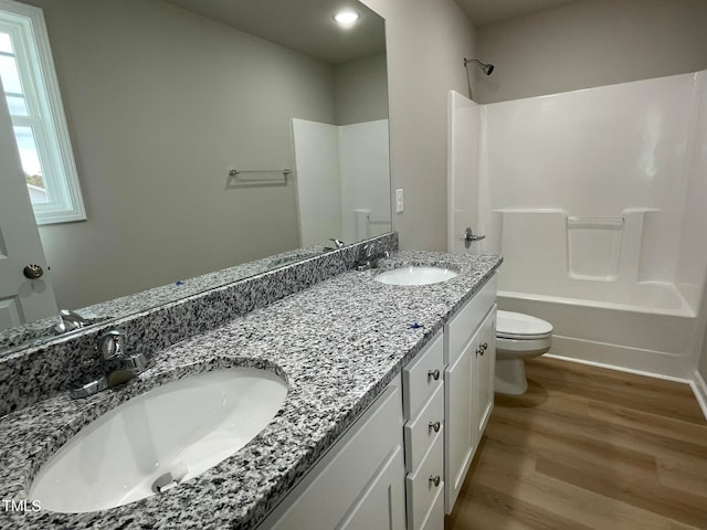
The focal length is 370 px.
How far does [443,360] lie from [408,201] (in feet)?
3.56

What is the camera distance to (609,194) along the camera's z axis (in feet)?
8.68

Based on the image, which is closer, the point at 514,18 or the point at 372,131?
the point at 372,131

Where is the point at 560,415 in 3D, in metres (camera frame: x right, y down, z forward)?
(1.11, 0.81, 1.98)

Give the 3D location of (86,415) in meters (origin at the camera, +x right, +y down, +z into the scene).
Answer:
(-0.47, 0.27, 0.66)

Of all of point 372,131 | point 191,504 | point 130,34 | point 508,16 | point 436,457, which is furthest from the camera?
point 508,16

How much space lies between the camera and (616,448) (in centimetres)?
173

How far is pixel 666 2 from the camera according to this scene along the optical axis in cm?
225

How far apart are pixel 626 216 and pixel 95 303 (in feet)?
10.1

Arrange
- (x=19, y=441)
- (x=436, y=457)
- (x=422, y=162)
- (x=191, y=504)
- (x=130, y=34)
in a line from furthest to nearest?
(x=422, y=162) → (x=436, y=457) → (x=130, y=34) → (x=19, y=441) → (x=191, y=504)

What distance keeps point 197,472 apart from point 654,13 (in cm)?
332

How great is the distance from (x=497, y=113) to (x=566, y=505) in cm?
259

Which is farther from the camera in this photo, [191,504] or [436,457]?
[436,457]

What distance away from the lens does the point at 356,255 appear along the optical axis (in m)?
1.67

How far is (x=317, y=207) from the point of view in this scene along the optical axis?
4.89ft

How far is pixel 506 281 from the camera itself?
3.10 meters

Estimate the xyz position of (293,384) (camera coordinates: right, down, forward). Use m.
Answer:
(-0.12, 0.23, 0.71)

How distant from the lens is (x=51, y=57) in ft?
2.36

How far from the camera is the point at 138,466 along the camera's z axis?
0.70 metres

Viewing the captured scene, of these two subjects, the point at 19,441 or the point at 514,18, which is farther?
the point at 514,18

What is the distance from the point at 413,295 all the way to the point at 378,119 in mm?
921

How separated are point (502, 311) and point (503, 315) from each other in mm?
66

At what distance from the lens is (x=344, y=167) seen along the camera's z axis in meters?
1.62
